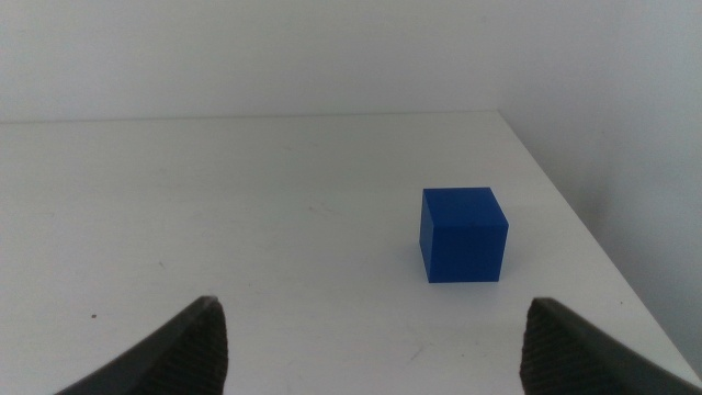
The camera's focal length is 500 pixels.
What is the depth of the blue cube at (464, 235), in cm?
37.1
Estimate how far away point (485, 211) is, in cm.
35.1
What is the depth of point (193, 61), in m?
0.60
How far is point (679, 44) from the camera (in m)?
0.48
